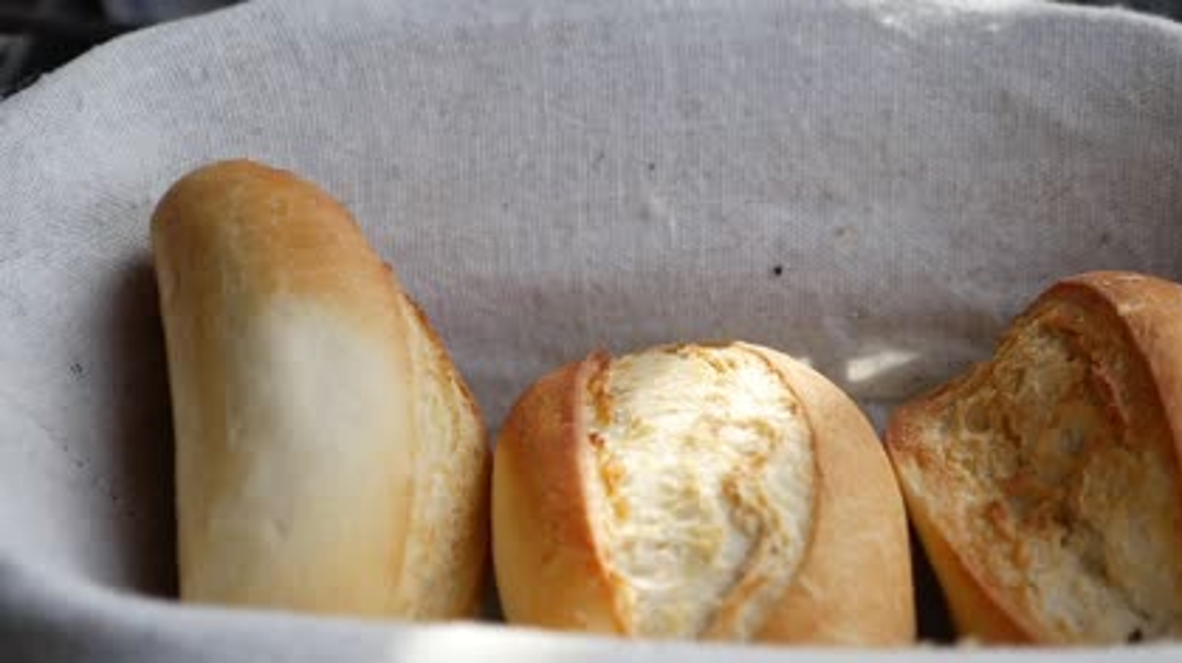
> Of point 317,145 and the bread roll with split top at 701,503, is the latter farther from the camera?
no
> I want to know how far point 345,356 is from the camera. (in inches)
15.5 inches
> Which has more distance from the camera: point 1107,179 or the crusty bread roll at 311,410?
point 1107,179
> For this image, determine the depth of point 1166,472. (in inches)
15.8 inches
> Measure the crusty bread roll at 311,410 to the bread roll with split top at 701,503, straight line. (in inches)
2.9 inches
